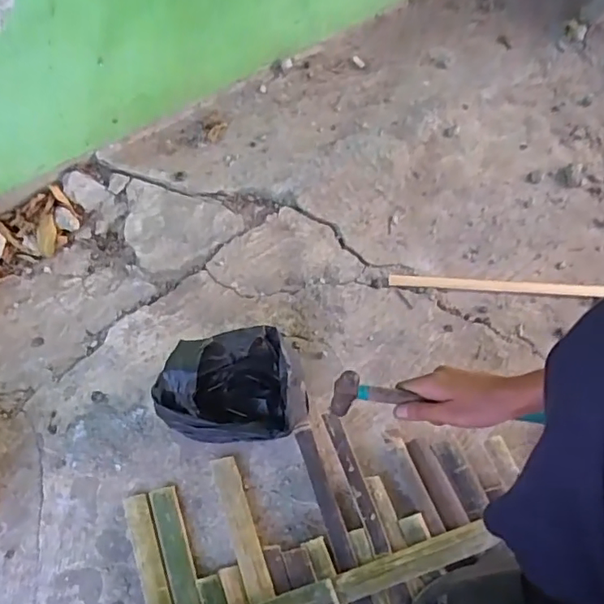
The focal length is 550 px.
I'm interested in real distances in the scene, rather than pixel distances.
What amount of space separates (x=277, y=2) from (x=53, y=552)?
0.930 metres

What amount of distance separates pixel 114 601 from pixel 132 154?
2.382ft

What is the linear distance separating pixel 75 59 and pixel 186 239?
0.301m

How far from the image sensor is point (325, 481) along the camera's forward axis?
724mm

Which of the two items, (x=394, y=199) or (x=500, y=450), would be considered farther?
(x=394, y=199)

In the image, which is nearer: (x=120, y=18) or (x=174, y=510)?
(x=174, y=510)

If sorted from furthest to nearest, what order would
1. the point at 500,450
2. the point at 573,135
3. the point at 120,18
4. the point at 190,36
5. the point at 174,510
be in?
the point at 573,135, the point at 190,36, the point at 120,18, the point at 500,450, the point at 174,510

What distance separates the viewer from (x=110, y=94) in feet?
3.039

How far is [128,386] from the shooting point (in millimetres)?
781

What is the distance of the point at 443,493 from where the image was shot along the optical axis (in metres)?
0.730

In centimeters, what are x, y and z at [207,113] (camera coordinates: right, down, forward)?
(-18.1, -32.5, 103.4)

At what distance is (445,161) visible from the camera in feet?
3.464

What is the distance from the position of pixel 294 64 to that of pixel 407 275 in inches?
18.69

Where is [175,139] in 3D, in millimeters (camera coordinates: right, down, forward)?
(-233, -276, 1003)

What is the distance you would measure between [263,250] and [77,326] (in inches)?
12.68

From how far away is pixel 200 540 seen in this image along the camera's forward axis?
2.230 feet

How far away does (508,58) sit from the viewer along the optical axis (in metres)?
1.183

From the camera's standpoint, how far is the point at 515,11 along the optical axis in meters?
1.257

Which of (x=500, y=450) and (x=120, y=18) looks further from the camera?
(x=120, y=18)

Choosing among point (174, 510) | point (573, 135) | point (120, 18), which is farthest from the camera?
point (573, 135)

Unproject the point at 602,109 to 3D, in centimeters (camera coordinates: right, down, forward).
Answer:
(53.8, -33.6, 116.8)

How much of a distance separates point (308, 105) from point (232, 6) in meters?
0.200

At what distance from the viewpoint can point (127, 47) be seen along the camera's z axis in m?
0.908
